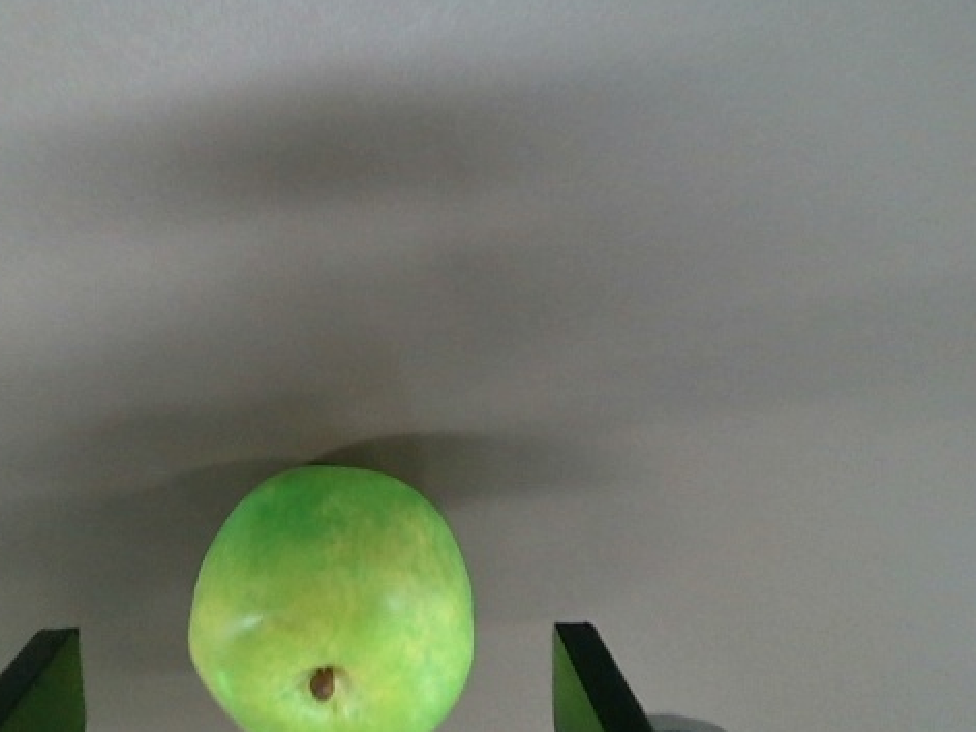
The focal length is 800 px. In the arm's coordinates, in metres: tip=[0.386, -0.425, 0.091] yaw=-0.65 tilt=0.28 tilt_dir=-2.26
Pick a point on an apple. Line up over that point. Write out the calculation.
Apple: pixel (331, 613)
Going straight down, the gripper lands at: (336, 418)
Offset right in the image ≈ 0.000 m
Offset up in the image ≈ -0.025 m
Image right, in the arm's axes = (cos(yaw), sin(yaw)) = (cos(-0.65), sin(-0.65)) = (0.796, -0.605)
Image up, in the arm's axes = (-sin(yaw), cos(yaw)) = (0.605, 0.796)
Move = offset right * image right + offset up * image up = 0.000 * (0.796, -0.605) + (-0.025) * (0.605, 0.796) = (-0.015, -0.020) m
Goal = tip + move = (0.386, -0.425) + (-0.015, -0.020) = (0.371, -0.445) m
Distance to move = sqrt((-0.015)^2 + (-0.020)^2) = 0.025 m
Lined up to begin with (within 0.02 m)? 0.025 >= 0.02, so no
